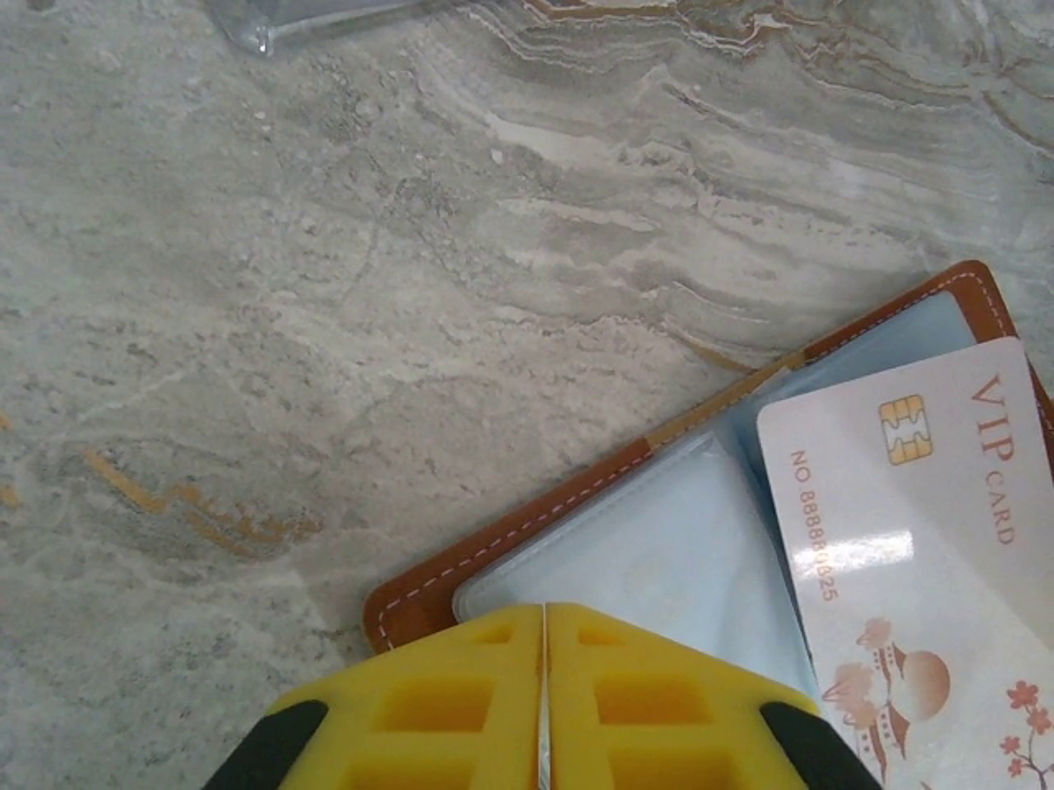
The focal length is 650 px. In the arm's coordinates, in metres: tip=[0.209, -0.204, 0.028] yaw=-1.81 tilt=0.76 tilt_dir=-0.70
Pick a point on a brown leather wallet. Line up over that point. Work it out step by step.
Brown leather wallet: at (412, 608)
Where the gripper would land: (506, 625)
Offset right in the image ≈ -0.016 m
Offset up in the image ≈ 0.003 m
Image right, in the arm's axes = (cos(yaw), sin(yaw)) = (cos(-1.81), sin(-1.81)) = (-0.237, -0.972)
Image up, in the arm's axes = (-sin(yaw), cos(yaw)) = (0.972, -0.237)
Move = offset right × image right + offset up × image up = -0.016 × (-0.237, -0.972) + 0.003 × (0.972, -0.237) = (0.007, 0.015) m
New position = tip + move = (0.209, -0.204) + (0.007, 0.015) = (0.216, -0.189) m
Distance to move = √(0.007² + 0.015²) = 0.017 m
Lined up before moving (within 0.02 m)? 0.017 < 0.02, so yes
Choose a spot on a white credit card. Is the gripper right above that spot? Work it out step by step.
White credit card: at (913, 489)
Where the gripper would land: (506, 625)
Offset right in the image ≈ 0.068 m
Offset up in the image ≈ 0.023 m
Image right, in the arm's axes = (cos(yaw), sin(yaw)) = (cos(-1.81), sin(-1.81)) = (-0.237, -0.972)
Image up, in the arm's axes = (-sin(yaw), cos(yaw)) = (0.972, -0.237)
Move = offset right × image right + offset up × image up = 0.068 × (-0.237, -0.972) + 0.023 × (0.972, -0.237) = (0.006, -0.072) m
New position = tip + move = (0.209, -0.204) + (0.006, -0.072) = (0.215, -0.276) m
Distance to move = √(0.006² + (-0.072)²) = 0.072 m
Lined up (within 0.02 m)? 0.072 ≥ 0.02, so no
